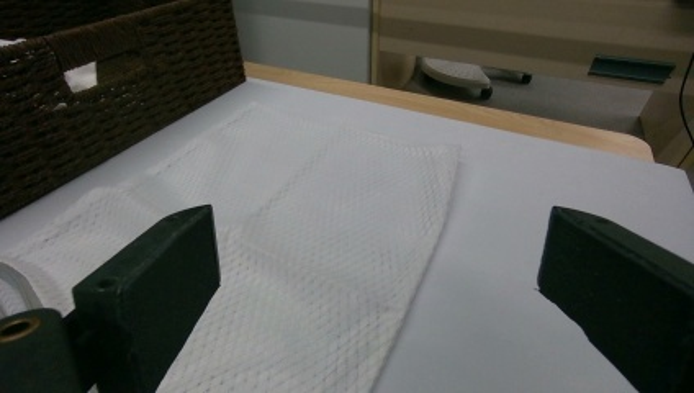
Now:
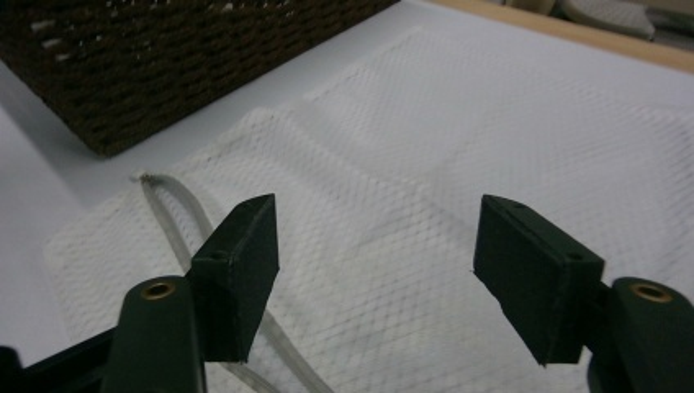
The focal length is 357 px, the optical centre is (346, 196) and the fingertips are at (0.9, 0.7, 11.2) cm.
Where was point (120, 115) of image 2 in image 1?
out of view
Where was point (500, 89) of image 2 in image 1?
[314, 145]
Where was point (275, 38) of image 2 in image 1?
[118, 125]
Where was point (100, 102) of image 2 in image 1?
out of view
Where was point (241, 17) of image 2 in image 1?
[77, 112]
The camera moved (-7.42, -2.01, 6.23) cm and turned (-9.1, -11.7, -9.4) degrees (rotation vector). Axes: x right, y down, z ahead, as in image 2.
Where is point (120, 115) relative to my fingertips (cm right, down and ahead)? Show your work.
Same point in image 1: out of view, so can't triangulate
Depth by eye ≈ 25.3 cm
Right of the camera ≈ -16.2 cm
Down from the camera ≈ -5.8 cm
From the fingertips = (right, down, depth) - fingertips = (-16.2, -5.8, 25.3) - (0.9, 0.7, 11.2) = (-17.1, -6.5, 14.1) cm
Would the fingertips close on that exact spot? no
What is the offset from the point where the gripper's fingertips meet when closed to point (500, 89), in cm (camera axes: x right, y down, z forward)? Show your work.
Same point in image 1: (314, 145)
Lens distortion: small
Without the rotation = (314, 145) rotated by (9.1, 11.7, 9.4) degrees = (401, 86)
Parallax in x = 401 - 500 = -99 px
Pixels from centre = 401 - 346 = 55 px
Depth = (focal length × move right - pixels from centre × move ahead) / parallax = (357 × (-7.42) - 55 × 6.23) / (-99) = (-2648.94 - 342.65) / (-99) = -2991.59 / (-99) = 30.2 cm
Right of the camera = (x - centre x) × depth / focal length = (500 - 346) × 30.2 / 357 = 13.0 cm
Down from the camera = (y - centre y) × depth / focal length = (89 - 196) × 30.2 / 357 = -9.1 cm
From the fingertips = (right, down, depth) - fingertips = (13.0, -9.1, 30.2) - (0.9, 0.7, 11.2) = (12.1, -9.8, 19.0) cm
Would the fingertips close on that exact spot? no
